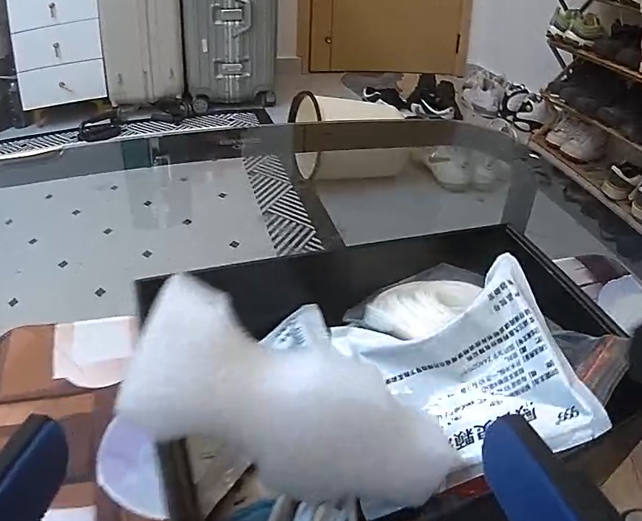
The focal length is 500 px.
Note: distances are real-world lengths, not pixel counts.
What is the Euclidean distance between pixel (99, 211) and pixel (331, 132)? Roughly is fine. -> about 27 centimetres
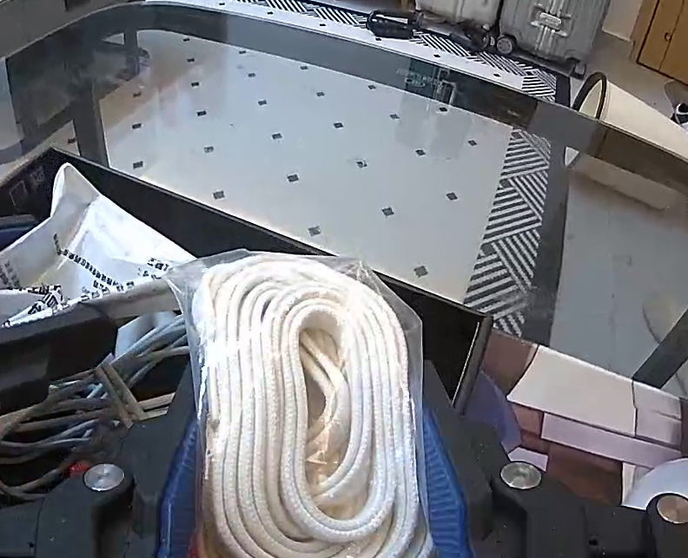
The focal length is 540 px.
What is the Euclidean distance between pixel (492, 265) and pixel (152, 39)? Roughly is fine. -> about 39 centimetres
